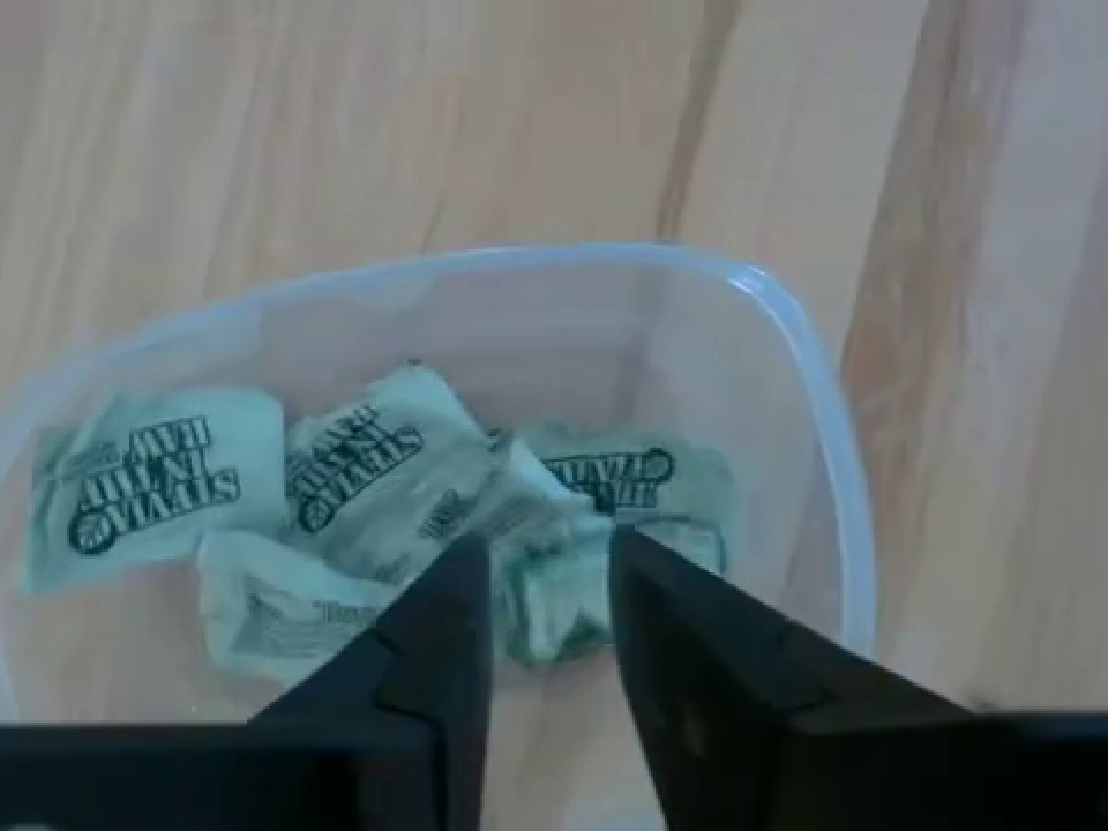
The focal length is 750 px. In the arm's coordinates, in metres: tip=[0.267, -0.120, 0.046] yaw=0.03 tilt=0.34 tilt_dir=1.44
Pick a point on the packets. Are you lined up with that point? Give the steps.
Packets: at (400, 522)
Spot straight below the gripper: (522, 525)
Gap right in the image ≈ -0.022 m
Gap up in the image ≈ 0.000 m
Image right, in the arm's axes = (cos(yaw), sin(yaw)) = (cos(0.03), sin(0.03)) = (1.000, 0.030)
Image up, in the arm's axes = (-sin(yaw), cos(yaw)) = (-0.030, 1.000)
Move = gap right * image right + gap up * image up = -0.022 * (1.000, 0.030) + 0.000 * (-0.030, 1.000) = (-0.022, -0.001) m
New position = tip + move = (0.267, -0.120) + (-0.022, -0.001) = (0.245, -0.121) m
Distance to move = sqrt((-0.022)^2 + (-0.001)^2) = 0.022 m
Lined up (within 0.02 m)? 0.022 >= 0.02, so no
